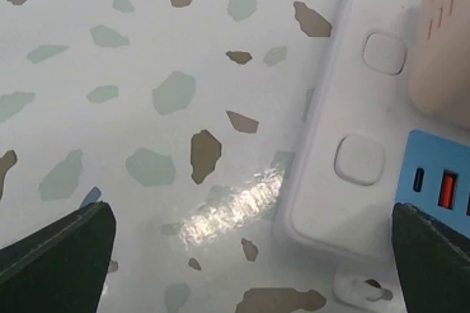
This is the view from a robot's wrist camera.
**Question:** To find the white power strip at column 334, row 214 in a copy of this photo flipped top-to-bottom, should you look on the left or right?
**Answer:** right

**Question:** Which has less clearance from the photo's bottom edge, the square button at column 360, row 157 or the white power strip?
**Answer:** the white power strip

